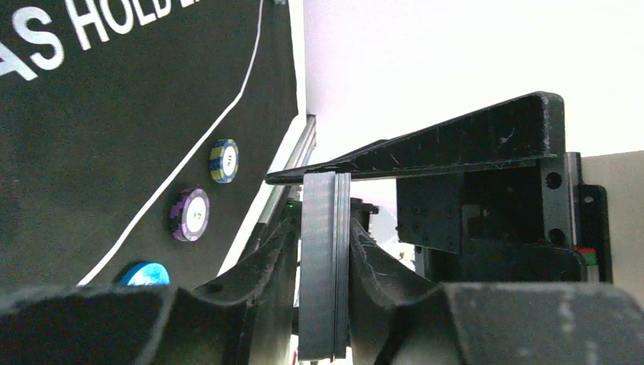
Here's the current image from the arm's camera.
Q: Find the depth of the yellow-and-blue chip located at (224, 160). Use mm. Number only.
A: 291
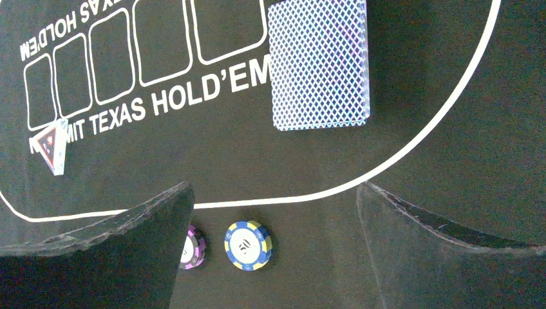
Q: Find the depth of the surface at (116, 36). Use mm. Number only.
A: 300
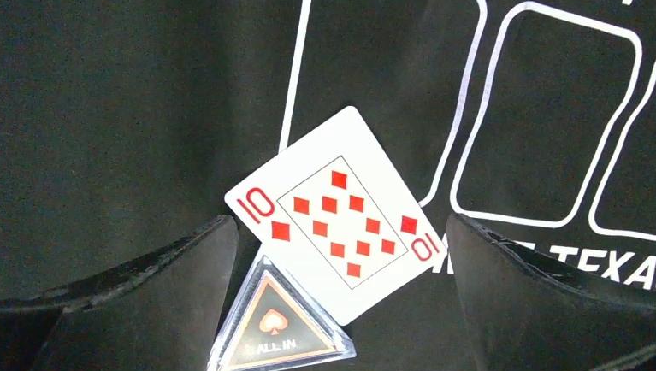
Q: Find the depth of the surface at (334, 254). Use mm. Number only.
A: 167
